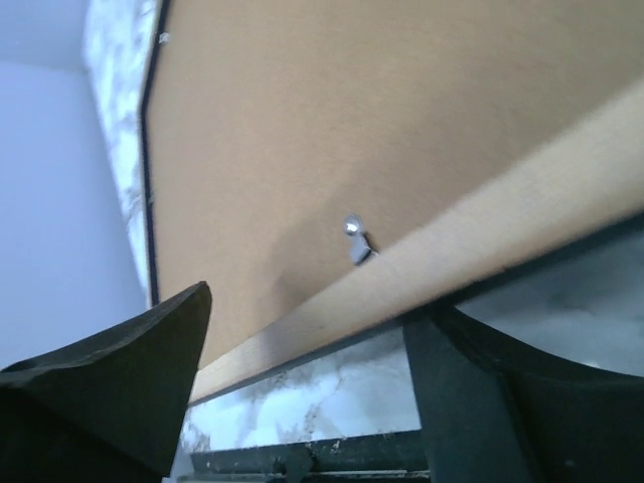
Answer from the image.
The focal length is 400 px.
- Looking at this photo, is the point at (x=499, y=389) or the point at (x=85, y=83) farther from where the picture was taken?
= point at (x=85, y=83)
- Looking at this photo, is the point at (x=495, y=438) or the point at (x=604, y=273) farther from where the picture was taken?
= point at (x=604, y=273)
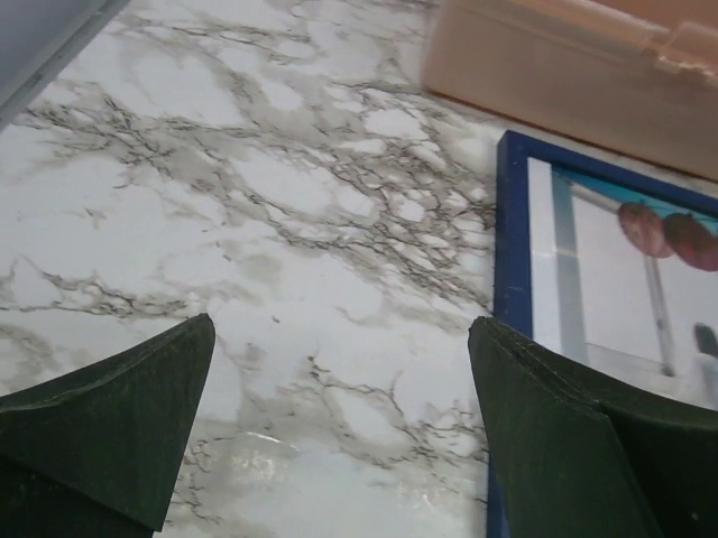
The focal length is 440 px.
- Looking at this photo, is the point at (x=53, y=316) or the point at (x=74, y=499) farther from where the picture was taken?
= point at (x=53, y=316)
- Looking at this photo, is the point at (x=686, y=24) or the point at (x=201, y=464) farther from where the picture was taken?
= point at (x=686, y=24)
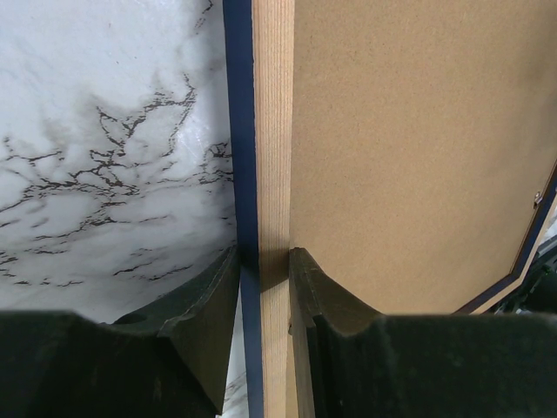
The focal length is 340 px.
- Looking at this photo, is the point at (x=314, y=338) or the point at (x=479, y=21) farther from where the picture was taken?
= point at (x=479, y=21)
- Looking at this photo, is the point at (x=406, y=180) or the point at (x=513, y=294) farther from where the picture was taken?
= point at (x=513, y=294)
